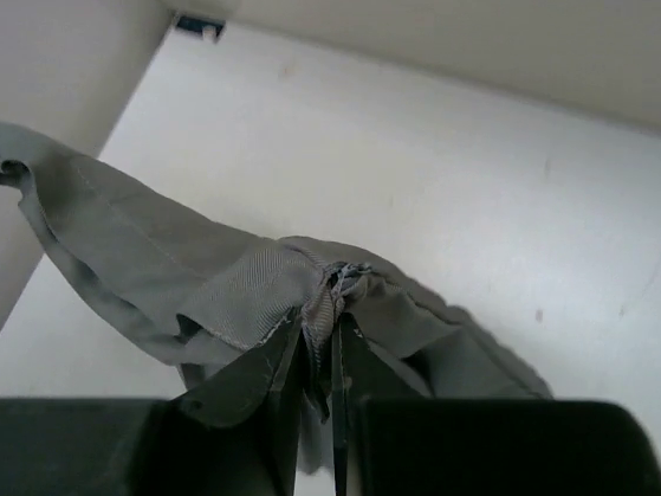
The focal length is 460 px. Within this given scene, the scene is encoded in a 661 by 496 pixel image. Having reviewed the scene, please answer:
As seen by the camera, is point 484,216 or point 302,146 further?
point 302,146

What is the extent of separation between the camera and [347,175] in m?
0.605

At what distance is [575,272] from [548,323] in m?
0.060

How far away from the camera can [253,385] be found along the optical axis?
3.31 inches

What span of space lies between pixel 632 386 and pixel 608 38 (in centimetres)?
30.8

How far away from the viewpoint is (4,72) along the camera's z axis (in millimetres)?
706

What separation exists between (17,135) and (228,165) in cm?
38.2

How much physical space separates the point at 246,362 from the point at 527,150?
1.664 feet

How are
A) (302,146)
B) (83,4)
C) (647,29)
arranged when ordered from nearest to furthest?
(647,29)
(302,146)
(83,4)

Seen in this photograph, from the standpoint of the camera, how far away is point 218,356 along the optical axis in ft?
0.602

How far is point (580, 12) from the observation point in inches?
14.82

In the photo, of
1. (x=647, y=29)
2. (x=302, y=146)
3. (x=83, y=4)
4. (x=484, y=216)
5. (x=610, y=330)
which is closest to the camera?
(x=647, y=29)

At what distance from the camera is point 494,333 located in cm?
47.8

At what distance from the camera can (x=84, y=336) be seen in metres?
0.691

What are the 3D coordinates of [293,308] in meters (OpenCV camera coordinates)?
(-0.011, 0.018, 0.141)

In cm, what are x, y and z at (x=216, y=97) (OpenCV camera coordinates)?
(-17.8, -23.6, 74.2)

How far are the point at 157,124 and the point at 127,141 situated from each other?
0.215 ft

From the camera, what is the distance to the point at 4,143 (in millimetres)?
314

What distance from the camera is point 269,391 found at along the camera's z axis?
8.1 cm

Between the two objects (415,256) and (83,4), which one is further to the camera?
(83,4)

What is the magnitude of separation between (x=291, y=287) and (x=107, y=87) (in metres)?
0.834

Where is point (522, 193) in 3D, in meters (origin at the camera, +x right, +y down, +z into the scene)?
(0.213, -0.060, 0.512)

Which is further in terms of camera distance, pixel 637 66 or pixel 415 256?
pixel 415 256
